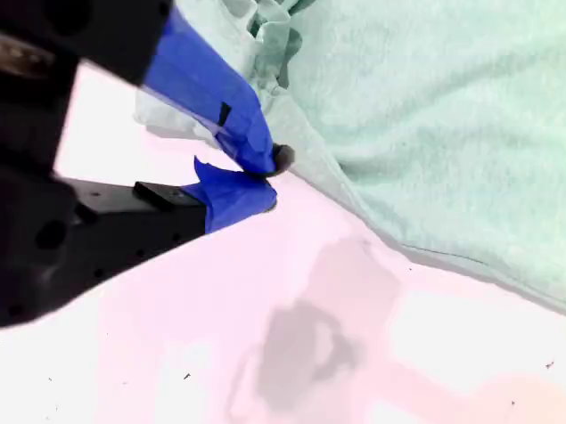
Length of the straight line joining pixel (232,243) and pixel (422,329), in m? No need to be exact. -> 0.11
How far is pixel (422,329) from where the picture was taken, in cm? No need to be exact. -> 14
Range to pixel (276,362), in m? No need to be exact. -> 0.18
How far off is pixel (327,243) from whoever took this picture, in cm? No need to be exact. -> 18
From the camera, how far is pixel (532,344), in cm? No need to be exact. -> 13
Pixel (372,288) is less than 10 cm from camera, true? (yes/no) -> no
